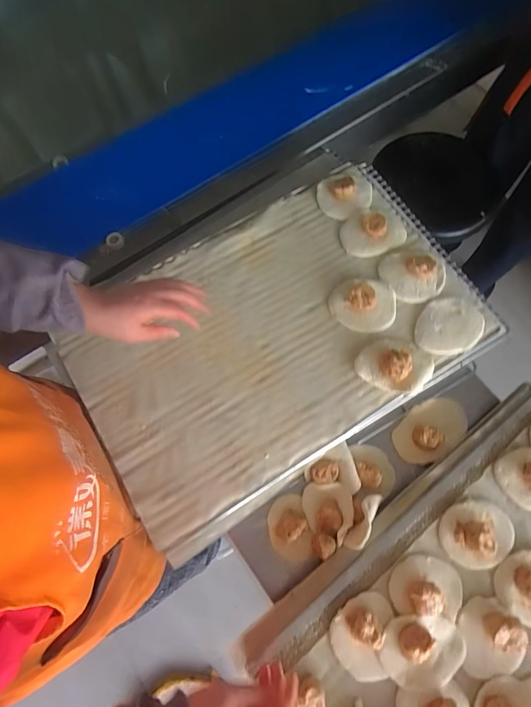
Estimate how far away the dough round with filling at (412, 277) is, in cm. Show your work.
Edges: (378, 276), (446, 276)
Real span ≈ 10.8 cm
Span in pixels = 446 − 378 = 68 px
Focal length ≈ 390 px
Depth = focal length × real span ÷ span in pixels = 390 × 10.8 ÷ 68 = 61.9 cm
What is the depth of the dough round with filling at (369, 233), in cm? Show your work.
Edges: (338, 233), (407, 233)
Real span ≈ 11.3 cm
Span in pixels = 407 − 338 = 69 px
Depth = focal length × real span ÷ span in pixels = 390 × 11.3 ÷ 69 = 63.9 cm
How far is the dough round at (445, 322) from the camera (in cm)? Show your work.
Edges: (414, 327), (484, 327)
Real span ≈ 10.9 cm
Span in pixels = 484 − 414 = 70 px
Depth = focal length × real span ÷ span in pixels = 390 × 10.9 ÷ 70 = 60.7 cm
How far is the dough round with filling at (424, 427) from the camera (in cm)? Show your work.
Edges: (402, 459), (458, 403)
Real span ≈ 12.9 cm
Span in pixels = √((458 − 402)² + (459 − 403)²) = 79 px
Depth = focal length × real span ÷ span in pixels = 390 × 12.9 ÷ 79 = 63.7 cm
